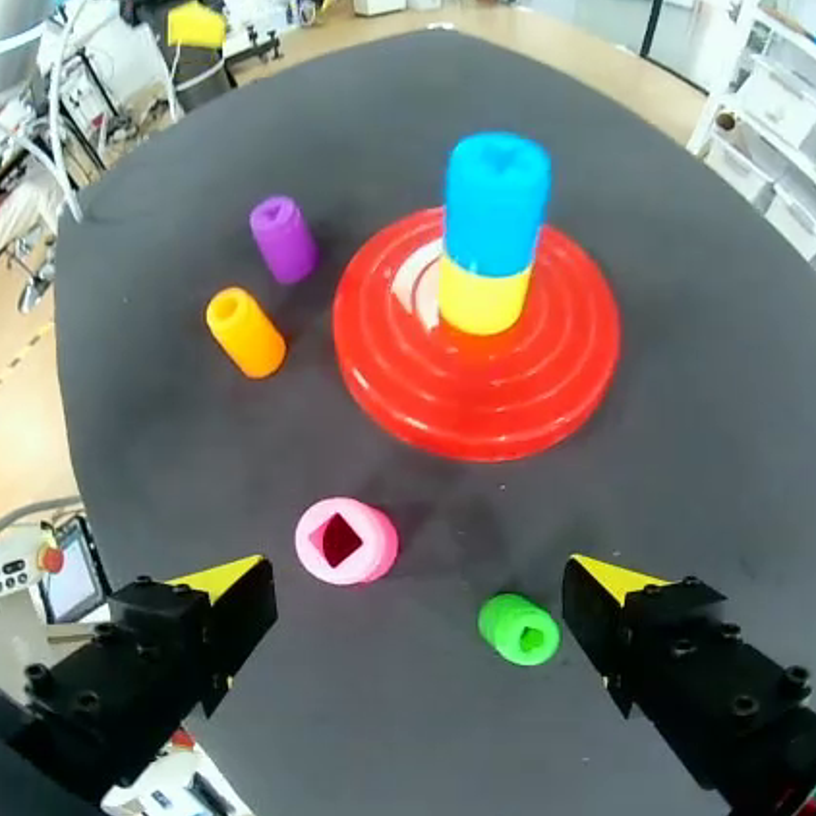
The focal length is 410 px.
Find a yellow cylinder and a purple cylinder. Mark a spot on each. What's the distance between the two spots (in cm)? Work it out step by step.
Yellow cylinder: pixel (482, 306), depth ≈ 19.5 cm
Purple cylinder: pixel (275, 221), depth ≈ 21.4 cm
Offset in the image plane ≈ 13.6 cm
Depth offset = 21.4 − 19.5 = 1.9 cm
Total distance = √(offset in the image plane² + depth offset²) = √(13.6² + 1.9²) = 13.7 cm
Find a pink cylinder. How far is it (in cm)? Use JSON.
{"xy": [345, 528], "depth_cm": 16.9}
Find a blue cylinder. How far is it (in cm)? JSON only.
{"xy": [499, 176], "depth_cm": 12.8}
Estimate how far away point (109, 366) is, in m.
0.244
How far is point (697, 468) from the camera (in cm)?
21.2
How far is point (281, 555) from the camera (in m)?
0.202
